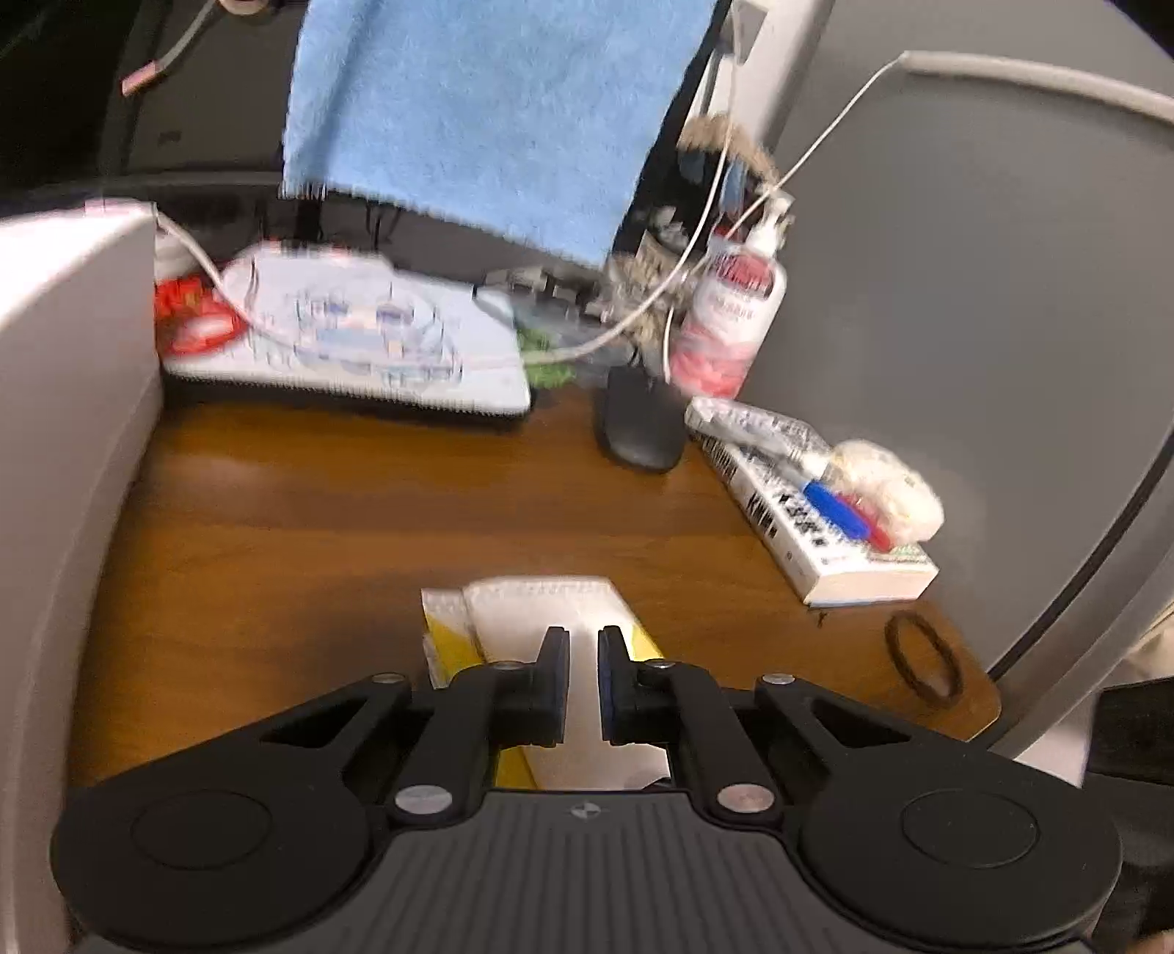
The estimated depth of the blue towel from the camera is 33.5 centimeters.
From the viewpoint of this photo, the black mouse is 34.4 centimeters away.
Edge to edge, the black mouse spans 5.7 centimeters.
